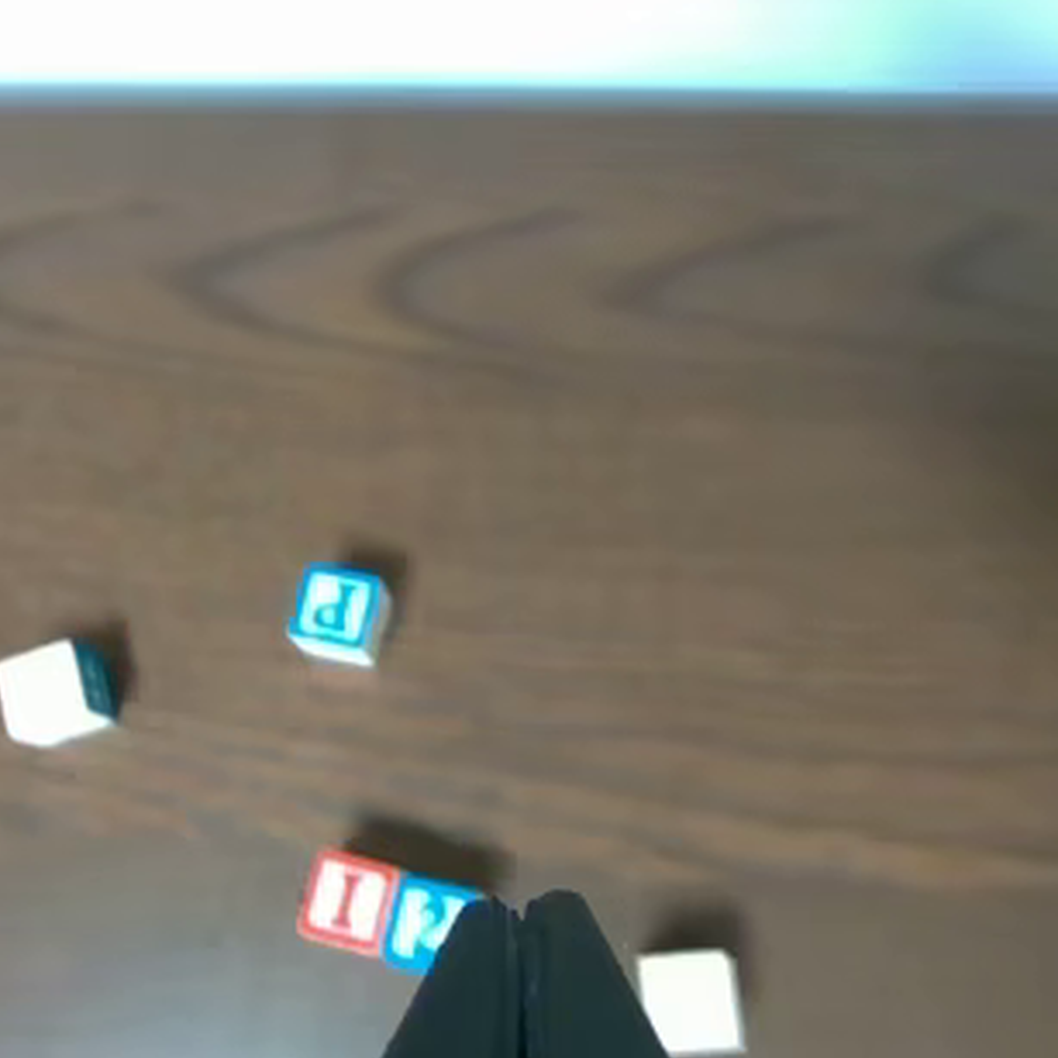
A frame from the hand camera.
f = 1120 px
Question: To touch the blue-edged block near (346, 604) and then the white block near (690, 977), should the gripper travel to the right or left?
A: left
B: right
Answer: B: right

Question: If the robot clears objects from right to left in the image, which does it pick first, the red-edged block near (346, 914) or the white block near (690, 977)?
A: the red-edged block
B: the white block
Answer: B: the white block

Question: If the robot turned its wrist camera as little as possible so that the blue-edged block near (346, 604) ended up dead centre, would it turn left or right?
A: right
B: left
Answer: B: left

Question: Suppose a haze effect is added that grows stronger toward the bottom of the picture; which of the white block near (690, 977) or the blue-edged block near (346, 604) looks hazier?
A: the white block
B: the blue-edged block
Answer: A: the white block

